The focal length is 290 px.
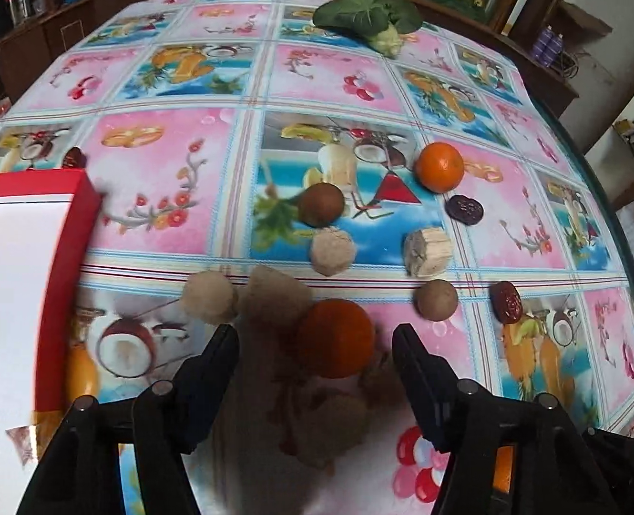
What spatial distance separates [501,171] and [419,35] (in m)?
0.310

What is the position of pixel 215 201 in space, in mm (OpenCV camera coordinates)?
(-59, -32, 161)

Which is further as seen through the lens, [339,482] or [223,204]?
[223,204]

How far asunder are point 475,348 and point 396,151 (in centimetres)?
15.2

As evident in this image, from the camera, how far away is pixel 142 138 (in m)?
0.175

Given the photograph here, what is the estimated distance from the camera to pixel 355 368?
11.3 cm

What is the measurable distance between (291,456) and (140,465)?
0.268 ft

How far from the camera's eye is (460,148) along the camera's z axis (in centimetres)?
23.4

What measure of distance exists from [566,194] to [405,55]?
11.18 inches

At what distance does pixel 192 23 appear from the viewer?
284 mm

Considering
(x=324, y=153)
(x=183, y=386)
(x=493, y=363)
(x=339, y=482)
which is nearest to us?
(x=183, y=386)

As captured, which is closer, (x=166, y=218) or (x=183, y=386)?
(x=183, y=386)

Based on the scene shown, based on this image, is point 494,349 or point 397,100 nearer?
point 494,349

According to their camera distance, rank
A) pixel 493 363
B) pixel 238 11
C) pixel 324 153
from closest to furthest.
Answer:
pixel 493 363 < pixel 324 153 < pixel 238 11

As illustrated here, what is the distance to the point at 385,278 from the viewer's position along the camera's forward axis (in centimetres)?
15.9

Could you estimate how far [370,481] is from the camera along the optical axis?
0.107 m

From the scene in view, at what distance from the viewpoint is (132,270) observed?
13.3 centimetres

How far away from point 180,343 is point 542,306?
0.240 m

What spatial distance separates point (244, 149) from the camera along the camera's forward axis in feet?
0.603

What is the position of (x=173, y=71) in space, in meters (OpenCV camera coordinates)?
(-0.141, -0.182, 0.220)

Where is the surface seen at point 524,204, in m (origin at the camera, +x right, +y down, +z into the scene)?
(0.193, -0.048, 0.222)

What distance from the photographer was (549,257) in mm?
199

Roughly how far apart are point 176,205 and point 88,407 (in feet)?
0.406
